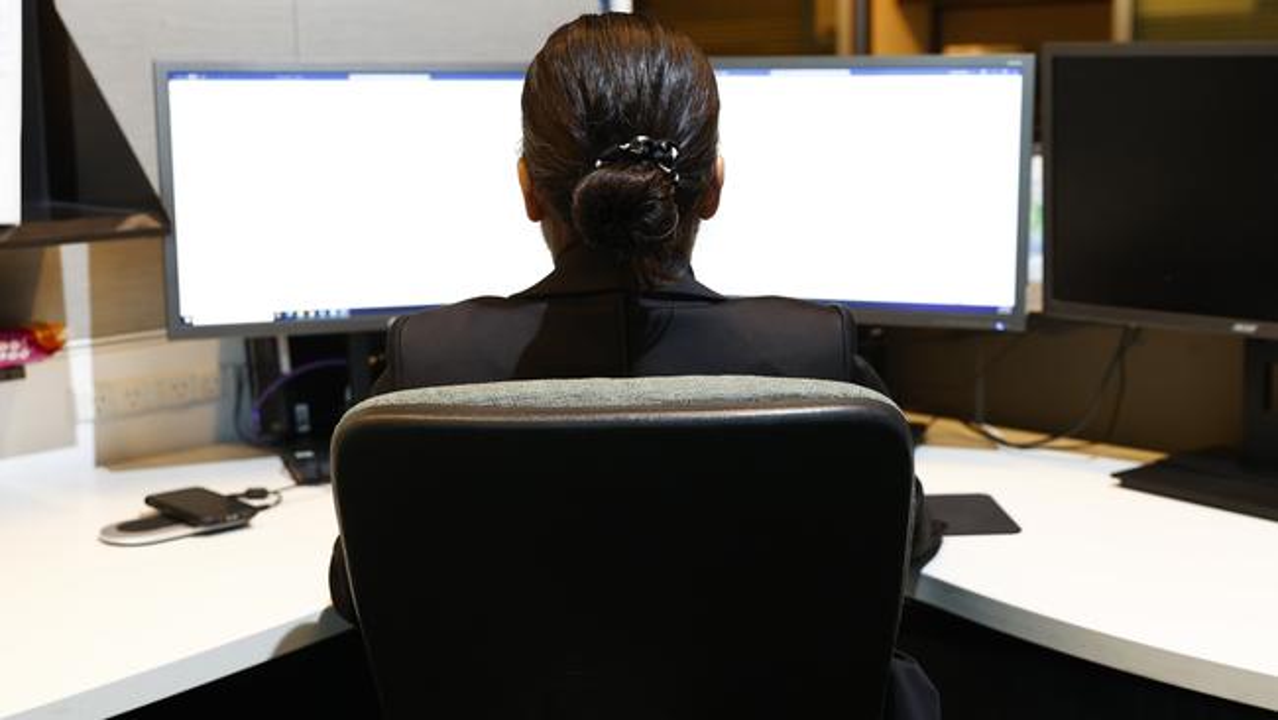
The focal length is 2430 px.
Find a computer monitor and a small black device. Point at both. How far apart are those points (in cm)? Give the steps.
Computer monitor: pixel (463, 227), depth ~ 331.8 cm
Small black device: pixel (201, 508), depth ~ 304.9 cm
Difference across the image ~ 48.0 cm
Depth difference = 331.8 - 304.9 = 26.9 cm
Total distance = sqrt(difference across the image**2 + depth difference**2) = sqrt(48.0**2 + 26.9**2) = 55.0 cm
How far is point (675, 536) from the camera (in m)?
2.317
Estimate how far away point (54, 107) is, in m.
3.337
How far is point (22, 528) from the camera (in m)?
3.044
